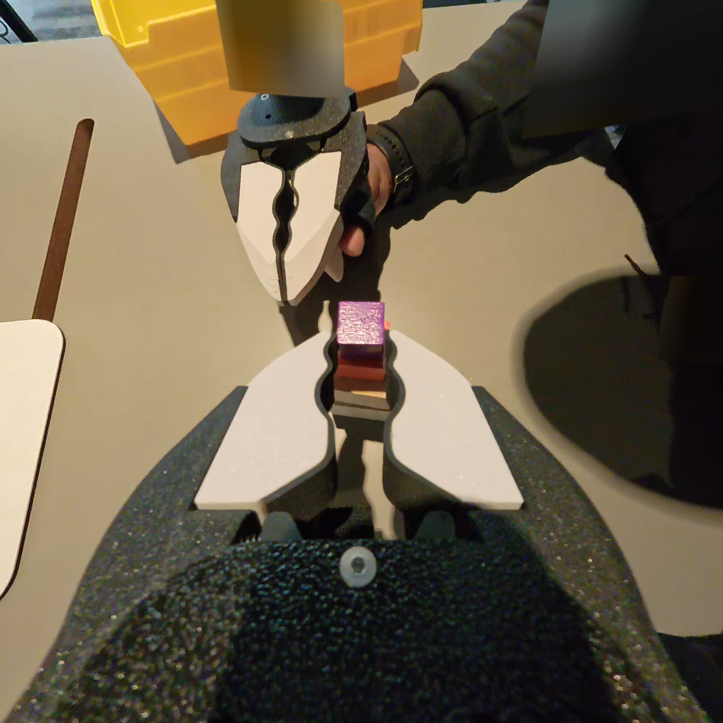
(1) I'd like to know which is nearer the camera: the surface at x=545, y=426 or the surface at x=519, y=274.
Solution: the surface at x=545, y=426
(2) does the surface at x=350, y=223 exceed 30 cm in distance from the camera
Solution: no
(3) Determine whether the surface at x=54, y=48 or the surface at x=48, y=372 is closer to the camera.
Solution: the surface at x=48, y=372
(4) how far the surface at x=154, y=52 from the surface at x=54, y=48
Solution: approx. 29.8 cm
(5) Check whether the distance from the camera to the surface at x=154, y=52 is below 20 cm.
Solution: no
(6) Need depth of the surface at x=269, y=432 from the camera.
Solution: approx. 7.9 cm
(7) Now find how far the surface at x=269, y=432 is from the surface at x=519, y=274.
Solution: approx. 29.1 cm
